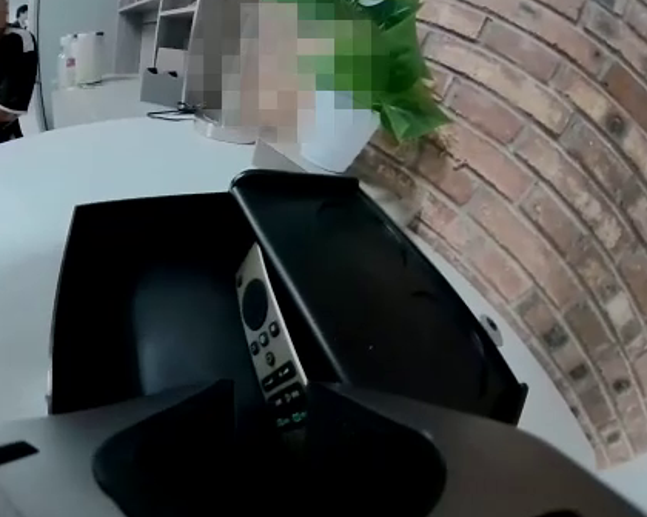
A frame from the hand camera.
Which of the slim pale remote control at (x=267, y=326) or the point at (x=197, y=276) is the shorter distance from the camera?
The slim pale remote control at (x=267, y=326)

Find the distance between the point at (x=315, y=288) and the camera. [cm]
Roughly 12.8 centimeters

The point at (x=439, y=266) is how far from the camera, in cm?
Roughly 38.7 centimeters

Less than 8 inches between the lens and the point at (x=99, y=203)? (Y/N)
Y

